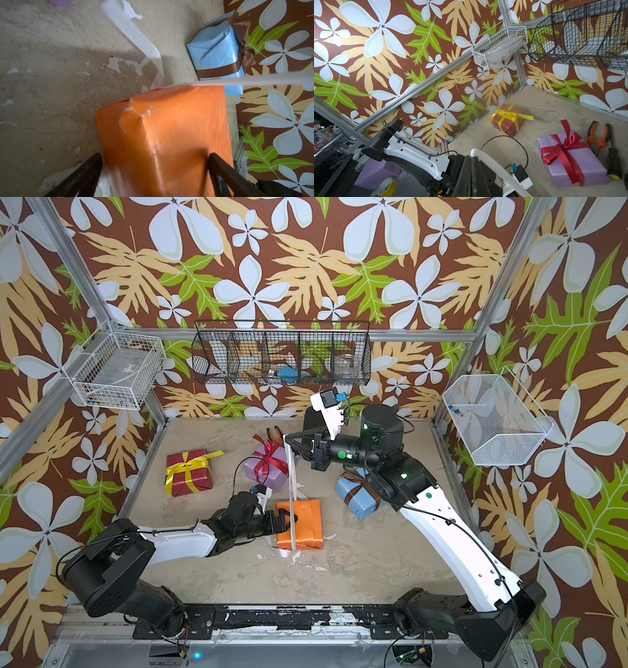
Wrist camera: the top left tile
the brown ribbon at x=219, y=71-the spot at pixel x=74, y=132 closer to camera = The spot at pixel x=74, y=132.
viewer distance to the spot at pixel x=62, y=7 = 9.0 cm.
range to the light blue box at x=215, y=49 = 20.2 cm.
estimated depth of the chipped desk at x=51, y=85 = 8.6 cm.
the spot at pixel x=233, y=128 z-depth = 47.2 cm.
point-to-point distance the spot at pixel x=74, y=132–the chipped desk at x=51, y=85 = 4.0 cm.
distance camera to the spot at pixel x=132, y=19 = 14.5 cm.
